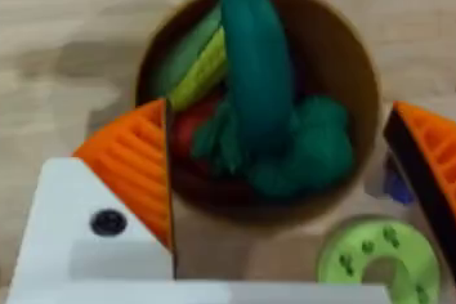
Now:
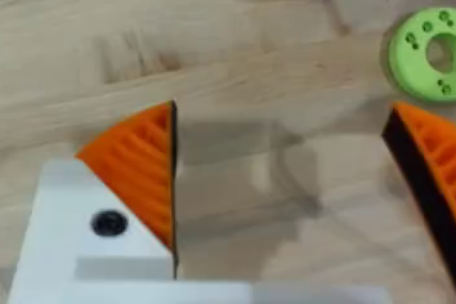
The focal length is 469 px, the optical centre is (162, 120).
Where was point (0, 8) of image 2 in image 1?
out of view
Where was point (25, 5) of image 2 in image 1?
out of view
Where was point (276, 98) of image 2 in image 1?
out of view
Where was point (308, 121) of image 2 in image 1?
out of view
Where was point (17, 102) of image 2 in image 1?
out of view
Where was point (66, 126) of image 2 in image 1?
out of view
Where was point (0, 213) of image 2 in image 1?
out of view
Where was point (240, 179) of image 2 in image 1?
out of view
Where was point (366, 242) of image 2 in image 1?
out of view
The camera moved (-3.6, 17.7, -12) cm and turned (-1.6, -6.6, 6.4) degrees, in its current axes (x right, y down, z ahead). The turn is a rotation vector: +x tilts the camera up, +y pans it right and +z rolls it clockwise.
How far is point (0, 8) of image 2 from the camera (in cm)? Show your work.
Same point in image 1: out of view, so can't triangulate
Depth ≈ 45.8 cm
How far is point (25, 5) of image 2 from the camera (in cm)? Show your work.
Same point in image 1: out of view, so can't triangulate
Depth ≈ 45.8 cm
